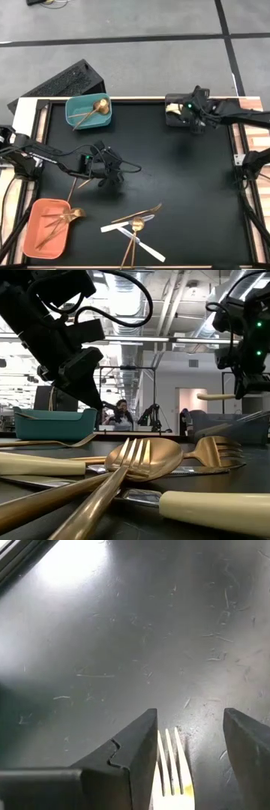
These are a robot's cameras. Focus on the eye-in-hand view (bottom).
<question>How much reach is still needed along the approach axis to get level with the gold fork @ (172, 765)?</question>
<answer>Close to 40 mm.</answer>
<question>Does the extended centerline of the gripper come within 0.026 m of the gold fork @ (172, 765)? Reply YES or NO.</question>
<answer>NO</answer>
